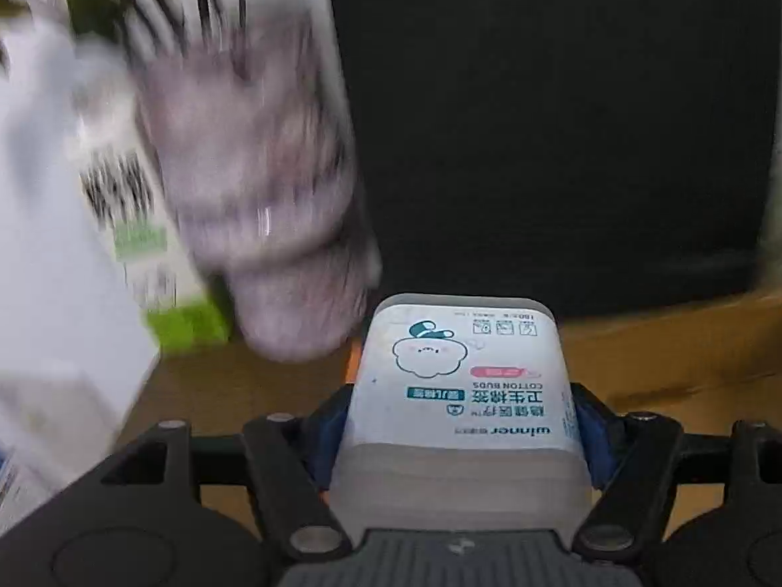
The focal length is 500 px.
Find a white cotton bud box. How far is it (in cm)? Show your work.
Pixel: (462, 378)
Endpoints: (348, 417), (577, 421)
Size in pixels = sqrt((577 - 348)^2 + (421 - 417)^2) = 229 px
True size ≈ 5.5 cm
Distance = focal length * true size / size in pixels = 500 * 5.5 / 229 = 12.0 cm
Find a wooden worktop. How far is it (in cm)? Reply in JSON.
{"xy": [702, 351], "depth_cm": 26.4}
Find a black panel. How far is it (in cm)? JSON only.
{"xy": [555, 58], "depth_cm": 23.5}
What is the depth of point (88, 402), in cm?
60.6
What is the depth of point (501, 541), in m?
0.060
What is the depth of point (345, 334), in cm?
36.1
